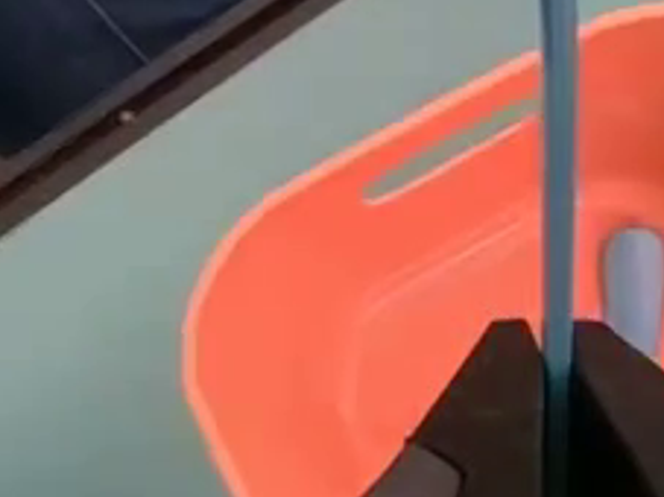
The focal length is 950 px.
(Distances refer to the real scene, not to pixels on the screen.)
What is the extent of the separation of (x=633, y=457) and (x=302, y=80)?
22.7cm

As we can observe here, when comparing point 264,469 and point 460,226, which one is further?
point 460,226

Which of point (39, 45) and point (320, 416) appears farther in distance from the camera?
point (39, 45)

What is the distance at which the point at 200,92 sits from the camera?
29.1 cm

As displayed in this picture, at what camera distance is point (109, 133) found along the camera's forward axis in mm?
293

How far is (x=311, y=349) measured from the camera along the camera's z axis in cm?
24.7

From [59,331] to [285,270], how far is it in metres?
0.10

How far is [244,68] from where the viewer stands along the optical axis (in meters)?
0.29

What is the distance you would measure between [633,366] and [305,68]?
212mm

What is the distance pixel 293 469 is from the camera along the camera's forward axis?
0.692 ft

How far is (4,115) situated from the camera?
464 mm

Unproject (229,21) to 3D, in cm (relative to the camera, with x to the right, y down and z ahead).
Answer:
(-3.0, -6.9, 29.6)

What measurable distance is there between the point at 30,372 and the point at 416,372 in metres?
0.11

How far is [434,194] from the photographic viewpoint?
0.740 feet

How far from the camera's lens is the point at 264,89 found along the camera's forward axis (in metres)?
0.29

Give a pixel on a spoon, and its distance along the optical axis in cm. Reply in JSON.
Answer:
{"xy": [633, 282], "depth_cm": 24.8}

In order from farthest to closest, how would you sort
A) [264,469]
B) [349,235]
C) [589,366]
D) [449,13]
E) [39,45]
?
[39,45] → [449,13] → [349,235] → [264,469] → [589,366]

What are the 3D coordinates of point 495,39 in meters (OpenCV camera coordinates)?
(0.049, -0.062, 0.280)
